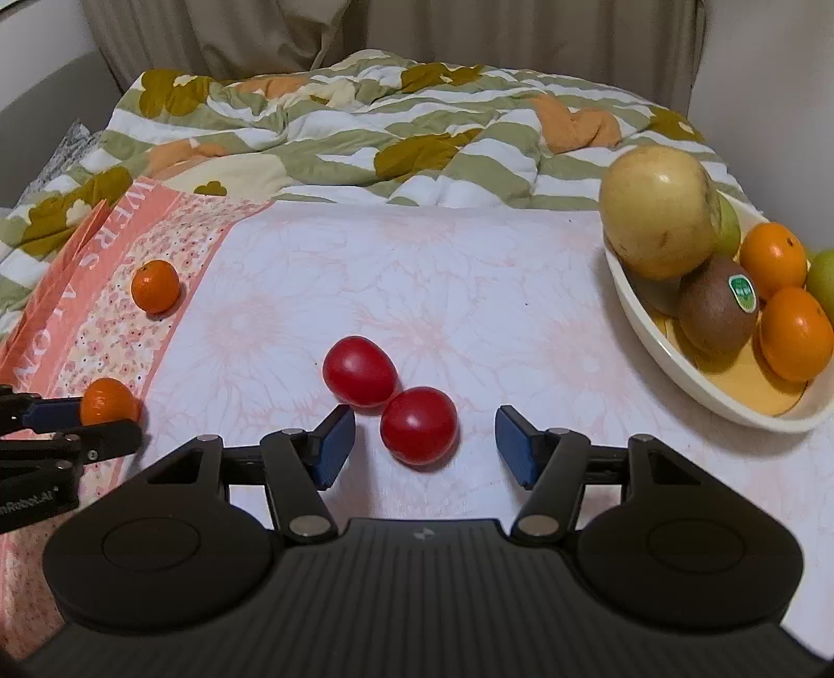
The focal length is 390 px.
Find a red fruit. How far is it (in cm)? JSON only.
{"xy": [418, 427], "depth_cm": 14.8}
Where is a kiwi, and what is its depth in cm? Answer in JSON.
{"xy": [716, 298], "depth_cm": 15.4}
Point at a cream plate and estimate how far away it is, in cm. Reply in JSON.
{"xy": [667, 359], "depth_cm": 15.0}
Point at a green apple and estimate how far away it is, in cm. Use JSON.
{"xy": [731, 231], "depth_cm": 18.3}
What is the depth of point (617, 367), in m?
0.183
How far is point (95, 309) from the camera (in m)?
0.226
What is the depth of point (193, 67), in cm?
99.6
